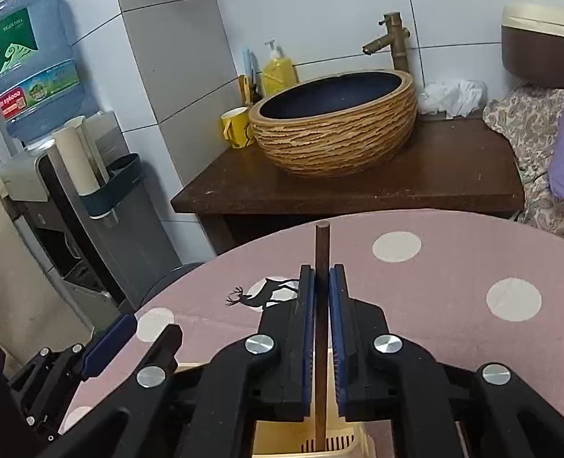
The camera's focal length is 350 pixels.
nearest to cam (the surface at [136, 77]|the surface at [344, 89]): surface at [136, 77]
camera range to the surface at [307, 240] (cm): 56.6
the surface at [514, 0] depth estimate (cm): 60.5
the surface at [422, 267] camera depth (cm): 44.0
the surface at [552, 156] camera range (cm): 44.5
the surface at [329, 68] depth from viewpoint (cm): 94.1
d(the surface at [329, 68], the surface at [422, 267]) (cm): 72.6
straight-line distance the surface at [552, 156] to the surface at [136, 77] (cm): 89.9
